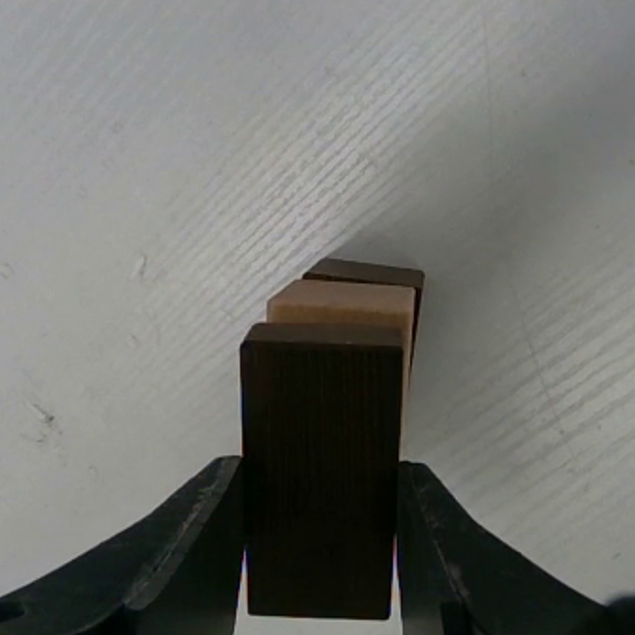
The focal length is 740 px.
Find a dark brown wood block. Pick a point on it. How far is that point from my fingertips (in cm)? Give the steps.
Where the fingertips would meet: pixel (322, 477), depth ≈ 14.9 cm
Dark brown wood block: pixel (322, 386), depth ≈ 13.5 cm
Forward = object depth - fingertip depth = 13.5 - 14.9 = -1.4 cm
Right of the fingertips ≈ 0.0 cm
Down from the fingertips ≈ -1.8 cm
Total distance = sqrt(forward^2 + right^2 + down^2) = sqrt((-1.4)^2 + 0.0^2 + (-1.8)^2) = 2.3 cm
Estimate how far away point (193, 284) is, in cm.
21.5
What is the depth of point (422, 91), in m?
0.19
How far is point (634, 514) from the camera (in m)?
0.22
